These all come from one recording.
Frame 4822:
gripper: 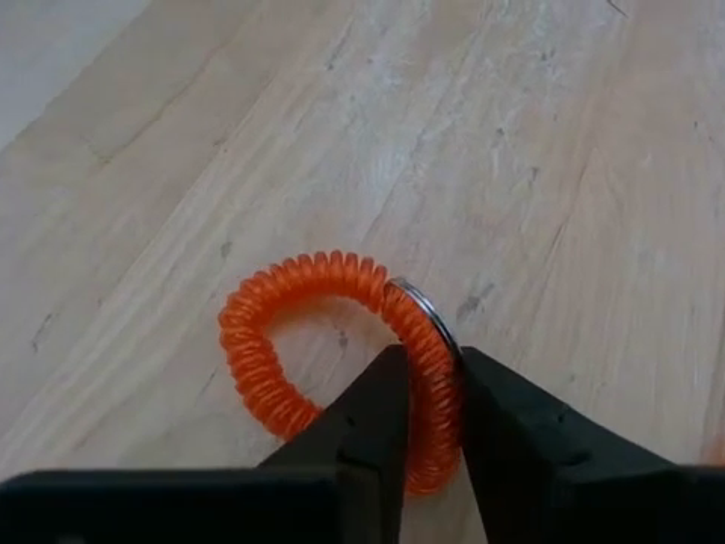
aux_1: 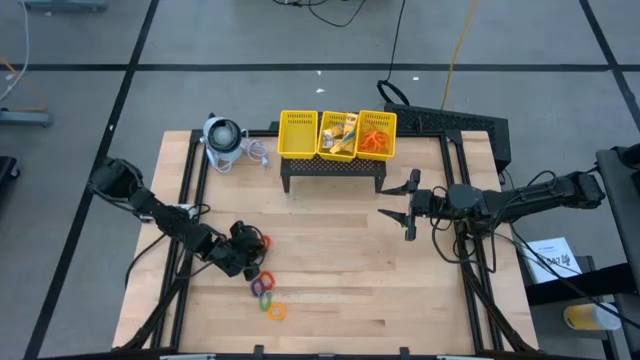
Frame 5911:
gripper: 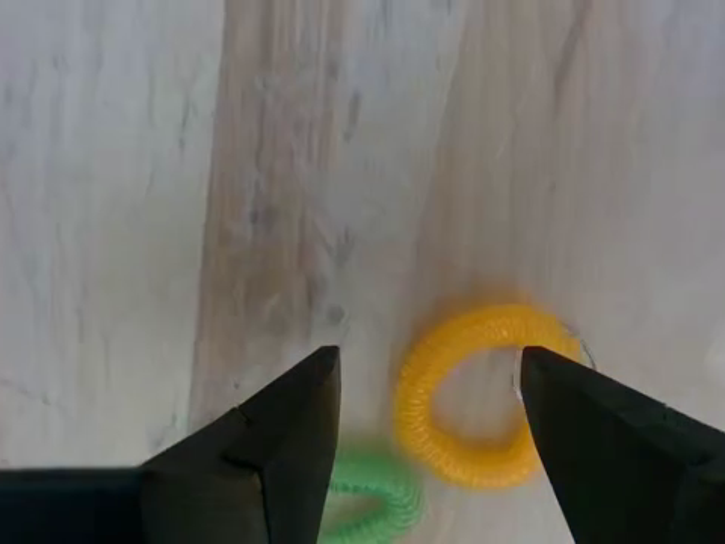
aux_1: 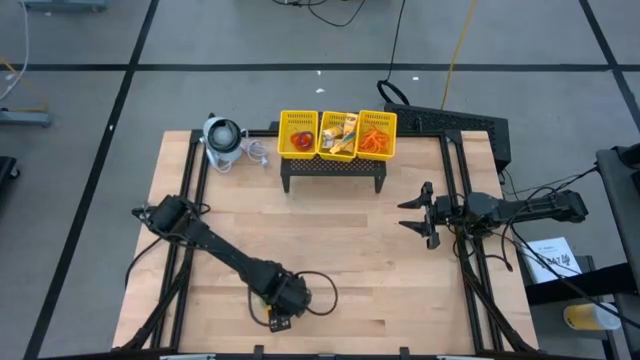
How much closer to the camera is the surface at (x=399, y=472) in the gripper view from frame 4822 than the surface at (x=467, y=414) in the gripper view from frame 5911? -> 2.2 in
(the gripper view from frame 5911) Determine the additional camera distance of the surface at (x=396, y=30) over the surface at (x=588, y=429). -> 0.8 in
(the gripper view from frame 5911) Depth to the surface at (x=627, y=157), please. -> 4.4 in
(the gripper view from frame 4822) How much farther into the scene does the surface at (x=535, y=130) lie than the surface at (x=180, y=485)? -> 4.3 in
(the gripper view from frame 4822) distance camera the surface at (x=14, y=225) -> 4.7 in
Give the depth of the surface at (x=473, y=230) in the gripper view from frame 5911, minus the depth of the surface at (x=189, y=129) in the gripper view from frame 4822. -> -0.8 in
